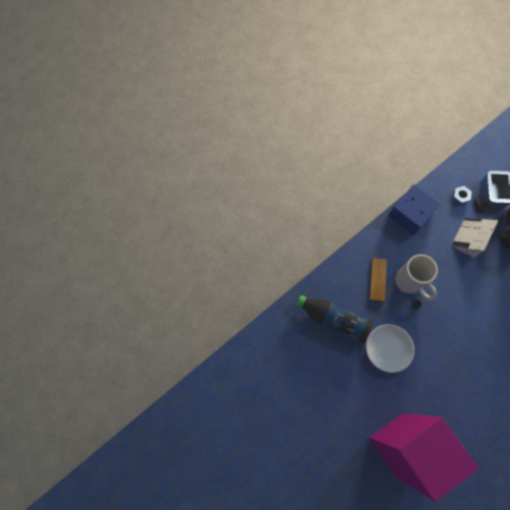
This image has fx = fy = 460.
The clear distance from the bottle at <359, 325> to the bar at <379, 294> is 55 mm.
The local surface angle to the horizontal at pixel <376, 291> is 0°.
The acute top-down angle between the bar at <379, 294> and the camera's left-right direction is 82°.
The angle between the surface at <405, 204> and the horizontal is 1°.
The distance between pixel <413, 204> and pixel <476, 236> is 172 mm.
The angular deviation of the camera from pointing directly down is 18°.
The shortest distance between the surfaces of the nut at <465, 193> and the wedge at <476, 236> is 37 mm.
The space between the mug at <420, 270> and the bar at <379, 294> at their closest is 26 mm.
